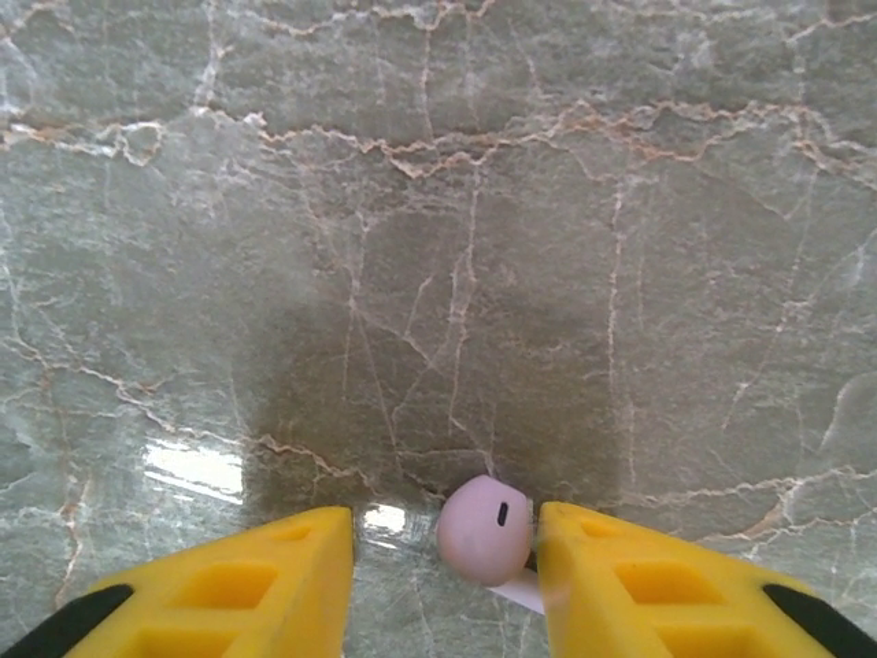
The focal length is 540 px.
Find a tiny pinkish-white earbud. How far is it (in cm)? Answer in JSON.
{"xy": [483, 531], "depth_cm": 8.3}
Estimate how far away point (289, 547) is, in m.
0.073
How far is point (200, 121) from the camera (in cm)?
7.4
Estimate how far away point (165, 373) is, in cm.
8.4
